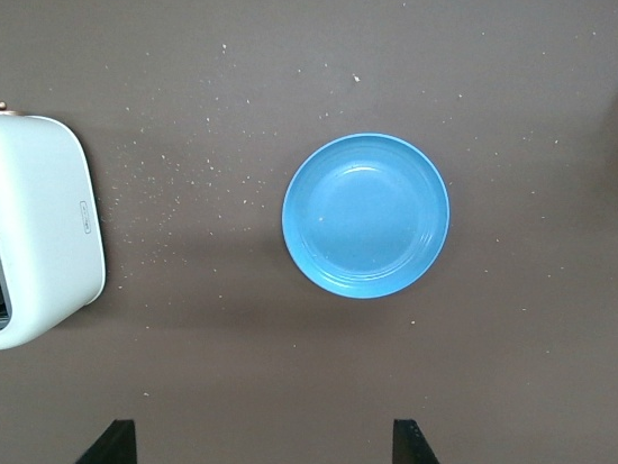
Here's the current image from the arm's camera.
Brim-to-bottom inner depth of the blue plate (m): 0.016
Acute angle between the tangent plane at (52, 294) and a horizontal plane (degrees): 87
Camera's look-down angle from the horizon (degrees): 79
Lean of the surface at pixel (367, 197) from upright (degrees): 88
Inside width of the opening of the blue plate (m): 0.185
